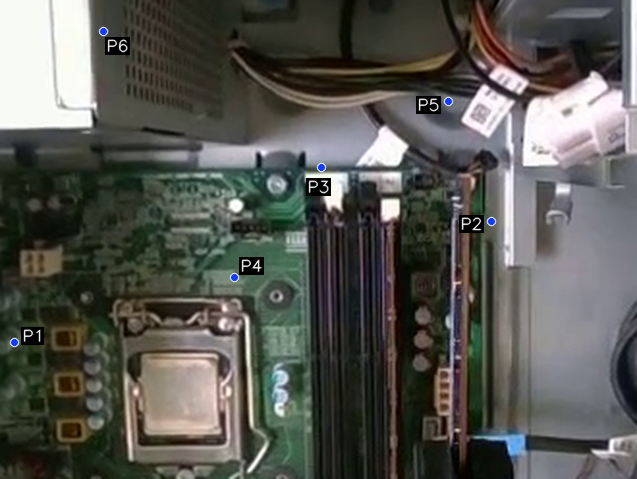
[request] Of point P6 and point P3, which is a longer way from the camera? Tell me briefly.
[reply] The farther one is point P3.
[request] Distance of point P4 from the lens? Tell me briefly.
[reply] Point P4 sits about 12.0 in away.
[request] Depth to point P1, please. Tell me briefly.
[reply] Close to 12.4 in.
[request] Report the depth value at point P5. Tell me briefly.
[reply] 11.8 in.
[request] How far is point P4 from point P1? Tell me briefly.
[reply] They're about 3.6 in apart.
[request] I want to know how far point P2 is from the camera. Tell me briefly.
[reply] About 11.8 in.
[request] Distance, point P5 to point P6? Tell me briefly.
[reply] Approximately 6.7 in.
